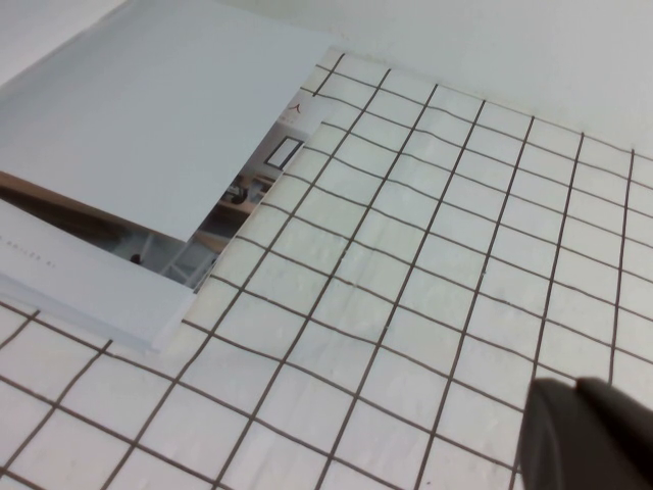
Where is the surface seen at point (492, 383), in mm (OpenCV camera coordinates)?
(101, 75, 375)

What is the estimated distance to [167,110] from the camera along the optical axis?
45.4cm

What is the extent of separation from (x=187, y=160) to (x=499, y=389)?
251 millimetres

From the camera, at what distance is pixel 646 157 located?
21.97 inches

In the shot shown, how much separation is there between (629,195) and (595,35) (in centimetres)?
13.4

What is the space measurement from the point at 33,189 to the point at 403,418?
0.873 feet

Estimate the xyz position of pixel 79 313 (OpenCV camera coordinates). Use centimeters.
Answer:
(-14.0, 3.2, 35.5)

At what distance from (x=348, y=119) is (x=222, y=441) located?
30.1cm

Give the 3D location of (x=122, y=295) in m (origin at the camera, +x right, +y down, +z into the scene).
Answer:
(-0.118, 0.022, 0.364)

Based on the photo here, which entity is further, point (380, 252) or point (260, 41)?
point (260, 41)

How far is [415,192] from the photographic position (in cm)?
47.8

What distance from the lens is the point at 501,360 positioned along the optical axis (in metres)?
0.387

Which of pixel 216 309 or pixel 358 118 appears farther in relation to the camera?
pixel 358 118

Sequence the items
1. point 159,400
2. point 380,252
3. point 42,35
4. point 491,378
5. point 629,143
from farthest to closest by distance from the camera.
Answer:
point 629,143 → point 42,35 → point 380,252 → point 491,378 → point 159,400

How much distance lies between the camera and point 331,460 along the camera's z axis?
0.327 metres

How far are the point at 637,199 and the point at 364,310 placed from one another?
0.277m

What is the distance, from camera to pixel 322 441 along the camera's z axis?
1.091ft

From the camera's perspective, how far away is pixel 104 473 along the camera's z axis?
304mm

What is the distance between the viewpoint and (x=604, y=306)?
1.418ft

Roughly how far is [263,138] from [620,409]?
1.334ft

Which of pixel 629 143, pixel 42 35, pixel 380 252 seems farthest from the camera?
pixel 629 143

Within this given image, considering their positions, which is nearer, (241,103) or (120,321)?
(120,321)

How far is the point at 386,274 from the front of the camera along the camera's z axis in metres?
0.418
